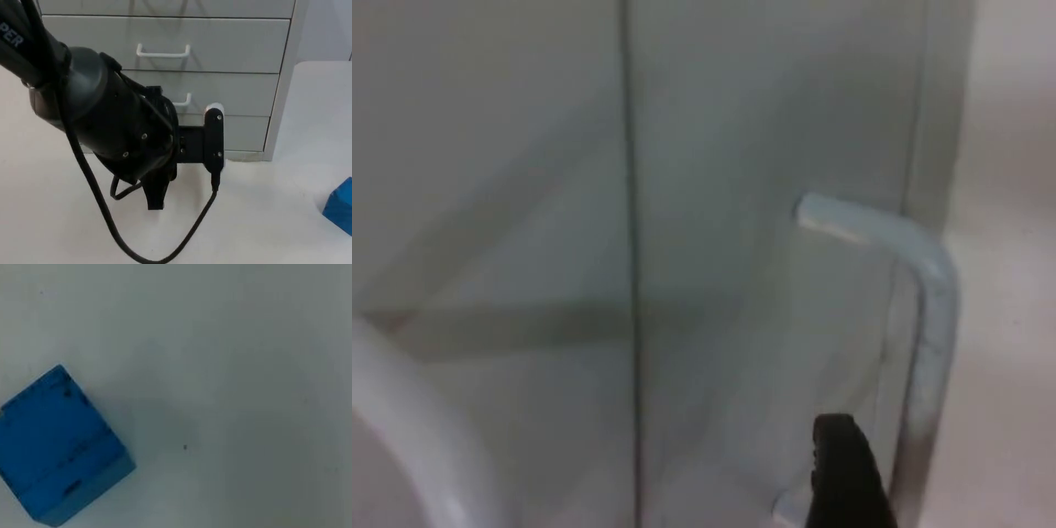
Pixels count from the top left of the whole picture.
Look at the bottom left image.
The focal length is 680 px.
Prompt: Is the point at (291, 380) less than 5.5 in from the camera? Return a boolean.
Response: false

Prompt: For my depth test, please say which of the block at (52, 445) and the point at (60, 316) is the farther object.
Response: The point at (60, 316) is deeper.

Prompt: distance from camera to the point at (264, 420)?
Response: 13.2 in from the camera.

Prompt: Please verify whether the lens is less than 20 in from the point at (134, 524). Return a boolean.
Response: true

